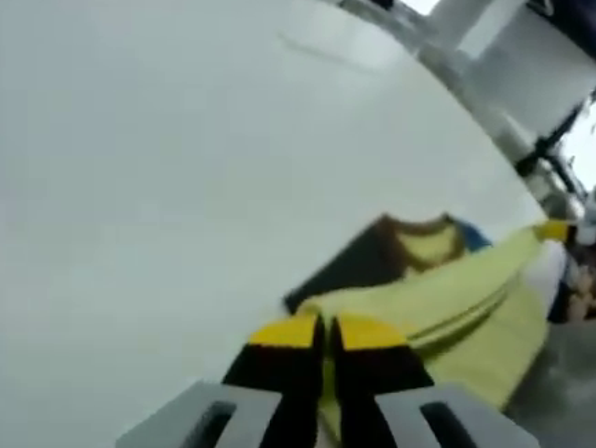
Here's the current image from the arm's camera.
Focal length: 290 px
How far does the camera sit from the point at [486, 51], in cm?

About 332.5 cm

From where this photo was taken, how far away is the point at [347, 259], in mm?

About 212 mm

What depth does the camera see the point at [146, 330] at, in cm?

About 12.8 cm

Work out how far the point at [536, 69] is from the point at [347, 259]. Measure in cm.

About 511.9 cm

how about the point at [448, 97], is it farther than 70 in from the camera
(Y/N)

N

